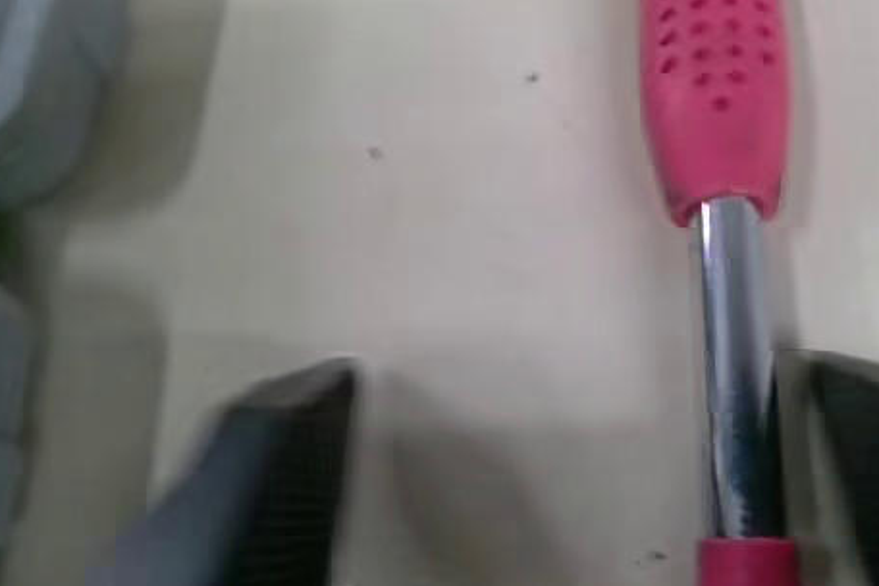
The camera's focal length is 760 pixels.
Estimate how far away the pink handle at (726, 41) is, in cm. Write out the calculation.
Physical size ≈ 2.0 cm
Edge pixels: (642, 41), (783, 41)
Size in pixels = 783 − 642 = 141 px
Distance = focal length × physical size ÷ size in pixels = 760 × 2.0 ÷ 141 = 10.8 cm
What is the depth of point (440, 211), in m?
0.115
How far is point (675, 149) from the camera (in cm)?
10.2
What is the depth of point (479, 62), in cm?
12.3
